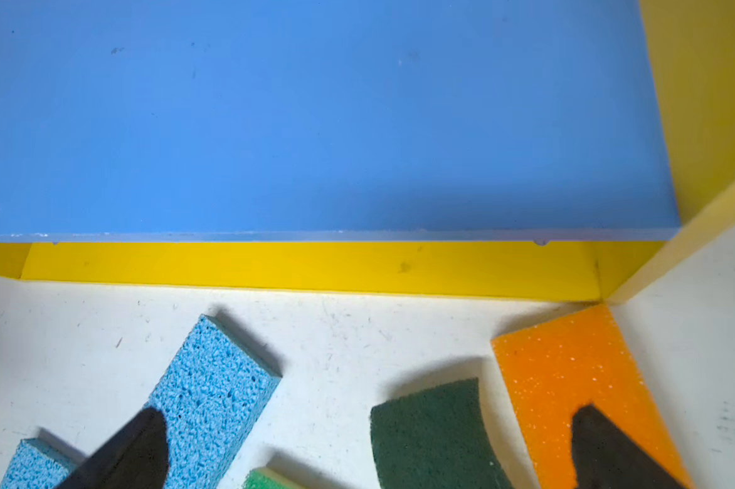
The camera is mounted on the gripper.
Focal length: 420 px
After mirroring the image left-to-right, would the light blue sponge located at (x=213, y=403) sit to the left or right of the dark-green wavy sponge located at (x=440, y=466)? Right
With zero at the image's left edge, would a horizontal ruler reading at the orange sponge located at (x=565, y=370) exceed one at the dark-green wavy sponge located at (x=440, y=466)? Yes
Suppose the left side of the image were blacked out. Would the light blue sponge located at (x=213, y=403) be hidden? Yes
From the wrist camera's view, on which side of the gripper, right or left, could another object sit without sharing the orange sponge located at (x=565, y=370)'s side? Left
